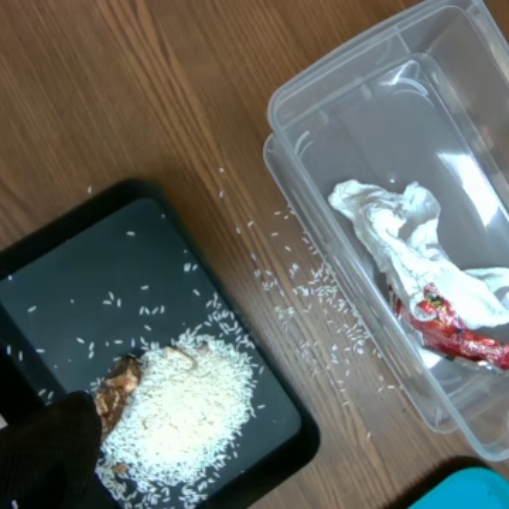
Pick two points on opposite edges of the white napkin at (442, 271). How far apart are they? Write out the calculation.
True span ≈ 19.1 cm
Opposite edges: (340, 183), (502, 323)
Span in pixels = √((502 - 340)² + (323 - 183)²) = 214 px
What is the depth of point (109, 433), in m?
0.38
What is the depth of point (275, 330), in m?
0.41
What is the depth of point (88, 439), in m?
0.09
